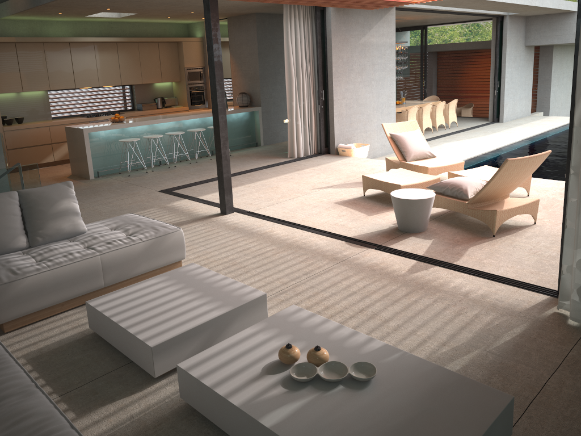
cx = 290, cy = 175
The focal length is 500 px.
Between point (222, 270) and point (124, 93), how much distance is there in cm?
868

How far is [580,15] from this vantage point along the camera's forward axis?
3.36m

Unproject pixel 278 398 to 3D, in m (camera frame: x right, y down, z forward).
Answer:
(-0.06, 1.06, 2.38)

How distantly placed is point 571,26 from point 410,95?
564 cm

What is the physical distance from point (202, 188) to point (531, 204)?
15.3 feet

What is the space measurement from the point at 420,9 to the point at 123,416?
453 inches

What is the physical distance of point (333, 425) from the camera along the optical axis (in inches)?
86.3

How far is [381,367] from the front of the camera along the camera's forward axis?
2.59 m

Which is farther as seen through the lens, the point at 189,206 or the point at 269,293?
the point at 189,206

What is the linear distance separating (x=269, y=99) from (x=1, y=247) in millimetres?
8112

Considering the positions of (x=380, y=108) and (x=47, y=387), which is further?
(x=380, y=108)

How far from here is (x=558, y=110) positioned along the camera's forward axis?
19.4 m

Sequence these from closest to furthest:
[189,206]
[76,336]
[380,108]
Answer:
1. [76,336]
2. [189,206]
3. [380,108]

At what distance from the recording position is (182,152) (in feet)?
33.8

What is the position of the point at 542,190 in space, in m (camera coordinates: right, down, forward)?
(3.39, 0.20, 6.76)

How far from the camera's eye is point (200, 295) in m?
3.52

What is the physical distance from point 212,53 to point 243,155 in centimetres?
467

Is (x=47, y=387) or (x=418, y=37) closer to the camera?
(x=47, y=387)

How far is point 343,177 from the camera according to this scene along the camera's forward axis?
319 inches

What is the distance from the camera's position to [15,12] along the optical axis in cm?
907

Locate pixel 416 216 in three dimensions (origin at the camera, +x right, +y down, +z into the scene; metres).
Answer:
(1.32, 0.42, 5.27)

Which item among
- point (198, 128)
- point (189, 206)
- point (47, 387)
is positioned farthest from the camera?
point (198, 128)

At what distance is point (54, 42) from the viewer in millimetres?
10287
